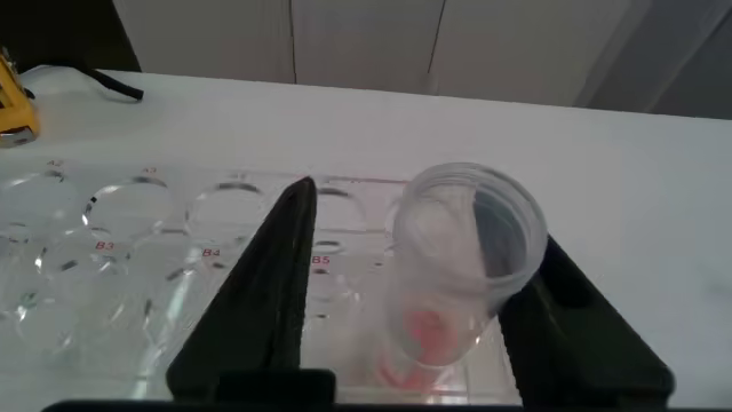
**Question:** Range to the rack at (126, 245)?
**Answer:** about 20.1 cm

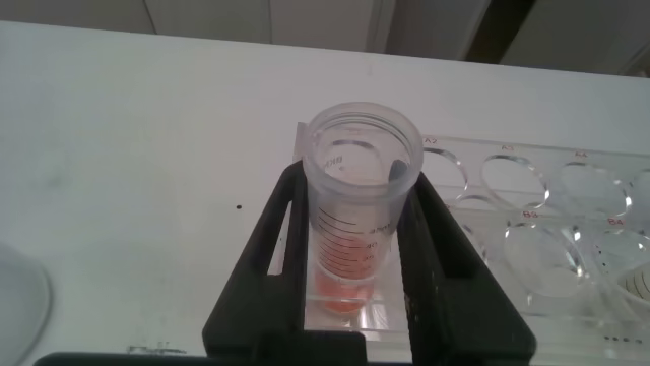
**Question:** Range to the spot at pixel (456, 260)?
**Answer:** about 8.6 cm

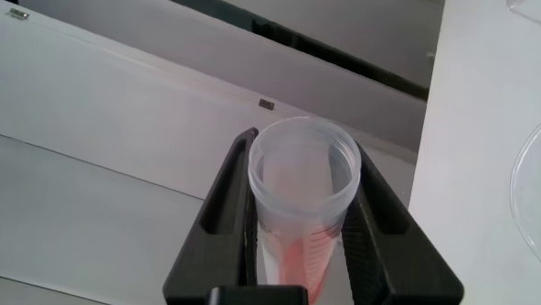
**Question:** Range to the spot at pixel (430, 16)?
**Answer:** about 146.0 cm

